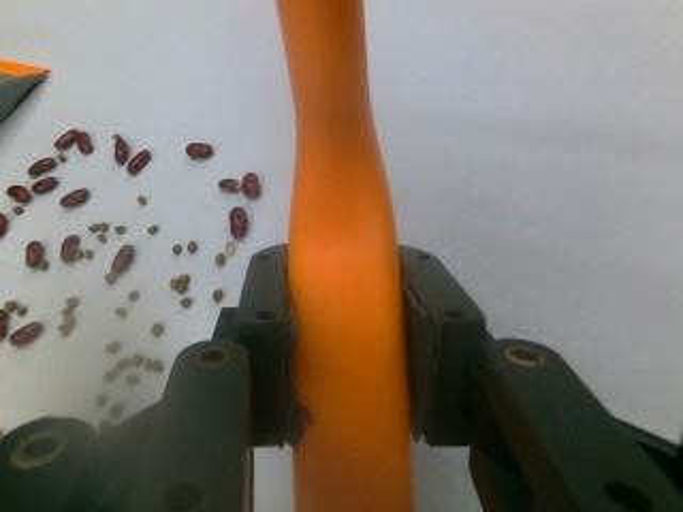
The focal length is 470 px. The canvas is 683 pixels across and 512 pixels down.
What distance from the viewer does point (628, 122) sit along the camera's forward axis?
20.7 cm

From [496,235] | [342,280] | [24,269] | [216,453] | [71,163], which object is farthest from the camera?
[71,163]

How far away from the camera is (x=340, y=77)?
0.08 m

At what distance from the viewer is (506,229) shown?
7.64 inches

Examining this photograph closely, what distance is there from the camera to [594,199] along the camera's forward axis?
0.19m

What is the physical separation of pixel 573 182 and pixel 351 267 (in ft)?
0.51

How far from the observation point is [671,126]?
0.20 metres

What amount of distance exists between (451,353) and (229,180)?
176 mm

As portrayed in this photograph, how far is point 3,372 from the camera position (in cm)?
20.1

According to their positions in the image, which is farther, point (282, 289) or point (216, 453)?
point (282, 289)

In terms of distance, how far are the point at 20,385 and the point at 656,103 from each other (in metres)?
0.30

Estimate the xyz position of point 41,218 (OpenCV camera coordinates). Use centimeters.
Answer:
(-16.6, -2.1, 24.2)

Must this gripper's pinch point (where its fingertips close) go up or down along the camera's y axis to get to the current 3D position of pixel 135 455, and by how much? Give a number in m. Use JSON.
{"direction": "down", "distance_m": 0.019}

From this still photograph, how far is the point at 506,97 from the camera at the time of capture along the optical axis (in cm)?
22.4

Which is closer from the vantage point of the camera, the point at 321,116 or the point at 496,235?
the point at 321,116

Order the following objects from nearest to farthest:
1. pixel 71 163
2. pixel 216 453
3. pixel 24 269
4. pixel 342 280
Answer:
pixel 216 453 → pixel 342 280 → pixel 24 269 → pixel 71 163

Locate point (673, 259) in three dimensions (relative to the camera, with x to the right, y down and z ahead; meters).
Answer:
(0.119, 0.001, 0.178)

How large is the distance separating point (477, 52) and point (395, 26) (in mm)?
49

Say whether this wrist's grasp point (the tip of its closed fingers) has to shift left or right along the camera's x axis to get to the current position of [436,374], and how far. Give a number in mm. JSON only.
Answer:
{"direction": "right", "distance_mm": 17}

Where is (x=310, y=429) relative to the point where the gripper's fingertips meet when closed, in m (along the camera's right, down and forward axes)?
(-0.004, 0.024, -0.033)

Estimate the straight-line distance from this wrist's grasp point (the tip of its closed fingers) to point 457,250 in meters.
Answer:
0.09

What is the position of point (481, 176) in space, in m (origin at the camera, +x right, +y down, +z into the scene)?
(0.060, -0.035, 0.207)

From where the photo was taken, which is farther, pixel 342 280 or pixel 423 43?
pixel 423 43

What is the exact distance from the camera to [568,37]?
9.25 inches

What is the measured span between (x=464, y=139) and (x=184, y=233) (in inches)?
5.45

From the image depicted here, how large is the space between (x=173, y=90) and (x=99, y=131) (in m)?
0.05

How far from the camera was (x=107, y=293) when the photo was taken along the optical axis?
21.1 centimetres
